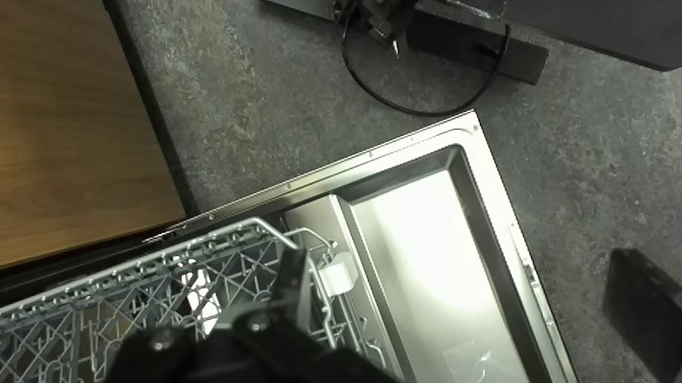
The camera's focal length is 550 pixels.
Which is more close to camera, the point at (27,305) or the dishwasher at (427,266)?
point at (27,305)
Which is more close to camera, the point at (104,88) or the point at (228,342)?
point at (228,342)
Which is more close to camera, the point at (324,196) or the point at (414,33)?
point at (324,196)
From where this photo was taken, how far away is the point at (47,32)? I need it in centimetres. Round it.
94
